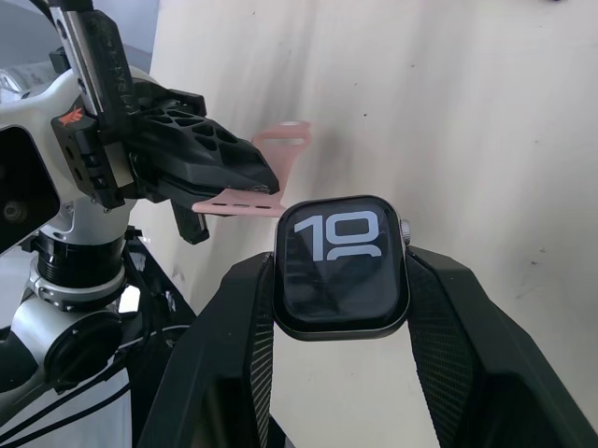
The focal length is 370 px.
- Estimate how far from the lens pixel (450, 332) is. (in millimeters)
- I'd say 66 mm.
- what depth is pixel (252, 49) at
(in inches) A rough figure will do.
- About 13 in from the camera.
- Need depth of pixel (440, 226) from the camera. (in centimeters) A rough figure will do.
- I'd estimate 16 cm.
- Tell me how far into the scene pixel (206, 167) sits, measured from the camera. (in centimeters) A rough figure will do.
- About 12 cm.
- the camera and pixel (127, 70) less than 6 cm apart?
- No
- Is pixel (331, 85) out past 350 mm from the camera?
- No
